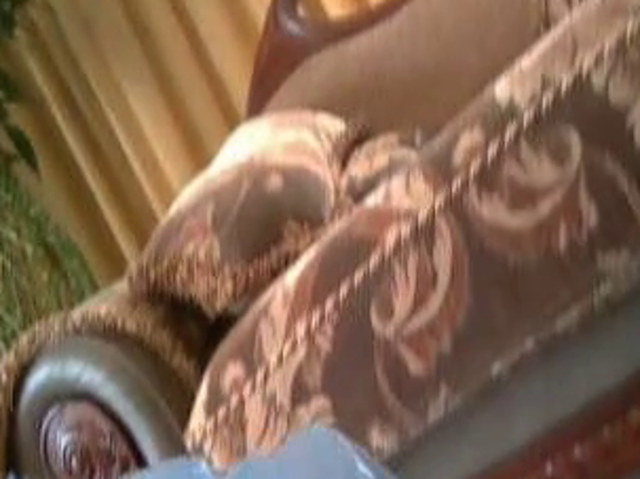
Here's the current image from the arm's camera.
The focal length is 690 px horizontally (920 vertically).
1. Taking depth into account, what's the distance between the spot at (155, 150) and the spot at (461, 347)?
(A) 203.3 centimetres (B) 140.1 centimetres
(A) 203.3 centimetres
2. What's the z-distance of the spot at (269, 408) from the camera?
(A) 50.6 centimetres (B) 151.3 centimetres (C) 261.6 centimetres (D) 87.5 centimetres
(D) 87.5 centimetres
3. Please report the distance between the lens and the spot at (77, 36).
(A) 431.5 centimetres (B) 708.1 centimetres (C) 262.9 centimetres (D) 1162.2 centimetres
(C) 262.9 centimetres
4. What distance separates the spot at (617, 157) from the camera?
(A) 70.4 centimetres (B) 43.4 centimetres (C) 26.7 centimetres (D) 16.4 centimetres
(A) 70.4 centimetres
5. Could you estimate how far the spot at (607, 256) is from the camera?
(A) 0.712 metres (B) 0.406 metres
(A) 0.712 metres
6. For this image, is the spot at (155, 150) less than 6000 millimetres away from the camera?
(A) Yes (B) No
(A) Yes
